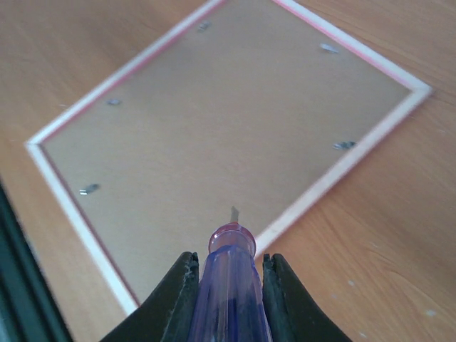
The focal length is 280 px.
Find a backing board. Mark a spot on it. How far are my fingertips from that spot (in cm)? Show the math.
Where the fingertips would meet: pixel (232, 264), depth ≈ 9.6 cm
Backing board: pixel (229, 114), depth ≈ 37.1 cm
Ahead = object depth − fingertip depth = 37.1 − 9.6 = 27.5 cm
Right of the fingertips ≈ 0.0 cm
Down from the fingertips ≈ -10.6 cm
Total distance = √(ahead² + right² + down²) = √(27.5² + 0.0² + (-10.6)²) = 29.5 cm
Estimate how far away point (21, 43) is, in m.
0.50
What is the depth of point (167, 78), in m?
0.41
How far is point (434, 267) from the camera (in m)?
0.28
